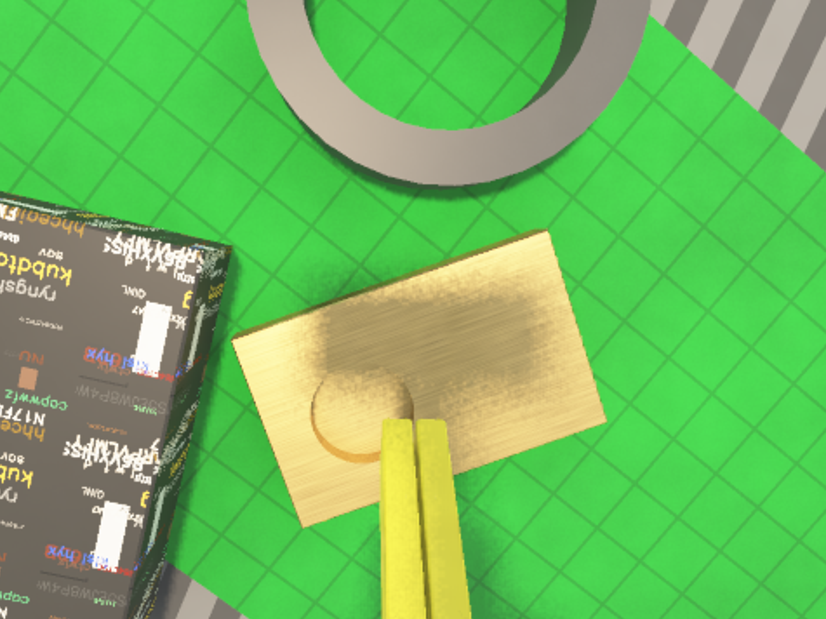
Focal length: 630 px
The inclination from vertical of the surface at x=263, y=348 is 90°.
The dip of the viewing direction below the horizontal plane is 80°.
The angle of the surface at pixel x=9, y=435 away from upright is 90°.
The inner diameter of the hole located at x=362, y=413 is 0.030 m.
